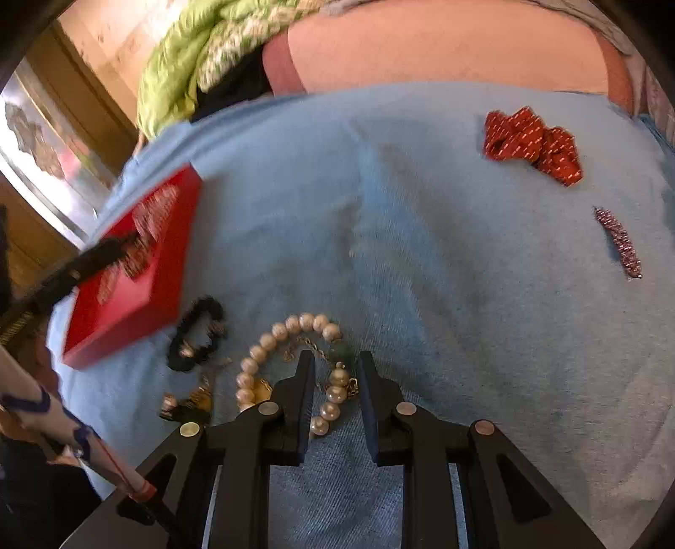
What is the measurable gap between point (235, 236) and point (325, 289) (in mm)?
113

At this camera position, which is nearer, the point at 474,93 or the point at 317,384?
the point at 317,384

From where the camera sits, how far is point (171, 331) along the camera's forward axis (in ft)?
0.609

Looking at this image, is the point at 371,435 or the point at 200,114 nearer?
the point at 371,435

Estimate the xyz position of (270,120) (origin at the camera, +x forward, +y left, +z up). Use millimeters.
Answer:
(365, 108, 293)

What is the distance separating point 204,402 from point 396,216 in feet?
0.574

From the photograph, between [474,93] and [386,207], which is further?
[474,93]

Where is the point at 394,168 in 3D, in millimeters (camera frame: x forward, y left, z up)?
(193, -51, 102)

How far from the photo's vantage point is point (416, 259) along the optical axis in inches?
5.75

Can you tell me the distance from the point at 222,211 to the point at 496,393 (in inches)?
10.93

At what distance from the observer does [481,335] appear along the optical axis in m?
0.112

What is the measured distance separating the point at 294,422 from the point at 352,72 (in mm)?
531

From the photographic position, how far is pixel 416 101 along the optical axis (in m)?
0.257

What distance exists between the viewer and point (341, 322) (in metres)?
0.142

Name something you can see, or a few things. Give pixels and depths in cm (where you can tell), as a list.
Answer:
- red scrunchie [532,146]: 12.7 cm
- pearl bracelet [270,342]
- black scrunchie [196,338]: 17.2 cm
- sparkly hair clip [618,243]

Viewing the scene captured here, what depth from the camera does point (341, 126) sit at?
0.265 m

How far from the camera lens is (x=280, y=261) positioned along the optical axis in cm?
18.1

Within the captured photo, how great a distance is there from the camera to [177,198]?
0.244 meters
